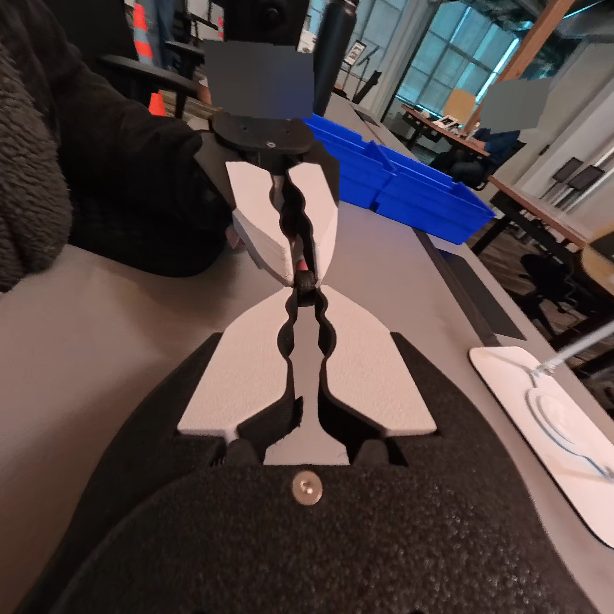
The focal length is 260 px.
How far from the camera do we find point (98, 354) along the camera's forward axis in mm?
198

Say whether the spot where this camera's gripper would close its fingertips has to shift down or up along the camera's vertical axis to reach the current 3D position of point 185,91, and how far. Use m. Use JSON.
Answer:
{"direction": "up", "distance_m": 0.522}

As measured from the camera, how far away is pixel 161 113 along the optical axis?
1.56 meters

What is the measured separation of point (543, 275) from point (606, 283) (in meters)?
2.06

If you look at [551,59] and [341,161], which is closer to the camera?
[341,161]

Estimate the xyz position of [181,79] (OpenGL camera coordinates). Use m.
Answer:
(-0.311, 0.566, -0.640)

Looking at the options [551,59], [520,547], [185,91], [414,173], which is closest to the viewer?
[520,547]

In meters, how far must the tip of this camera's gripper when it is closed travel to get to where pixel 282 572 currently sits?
0.12

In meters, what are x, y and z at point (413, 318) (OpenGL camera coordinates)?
(0.158, -0.017, -0.384)

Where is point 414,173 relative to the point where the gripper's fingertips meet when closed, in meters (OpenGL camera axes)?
(0.309, 0.374, -0.597)

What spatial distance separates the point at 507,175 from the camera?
452.3 centimetres

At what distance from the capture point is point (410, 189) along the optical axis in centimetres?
57.0

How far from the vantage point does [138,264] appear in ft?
0.85

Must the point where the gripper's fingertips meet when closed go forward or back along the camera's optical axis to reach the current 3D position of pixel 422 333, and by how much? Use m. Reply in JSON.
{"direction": "forward", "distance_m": 0.223}

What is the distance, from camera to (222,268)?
0.31 meters

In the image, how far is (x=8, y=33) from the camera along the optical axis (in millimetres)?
161

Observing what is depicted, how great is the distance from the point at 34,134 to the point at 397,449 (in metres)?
0.27

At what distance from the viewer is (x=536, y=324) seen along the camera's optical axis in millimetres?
2290

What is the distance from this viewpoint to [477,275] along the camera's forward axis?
59.3 centimetres

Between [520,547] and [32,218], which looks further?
[32,218]

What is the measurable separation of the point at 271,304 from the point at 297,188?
3.72 inches

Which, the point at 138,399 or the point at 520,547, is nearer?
the point at 520,547

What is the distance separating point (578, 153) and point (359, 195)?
5458 mm

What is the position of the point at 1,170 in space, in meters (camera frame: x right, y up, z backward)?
(-0.187, 0.083, -0.158)

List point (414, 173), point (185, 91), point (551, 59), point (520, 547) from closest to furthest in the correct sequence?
point (520, 547)
point (185, 91)
point (414, 173)
point (551, 59)

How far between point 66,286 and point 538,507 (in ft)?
1.58

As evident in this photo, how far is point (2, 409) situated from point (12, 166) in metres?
0.15
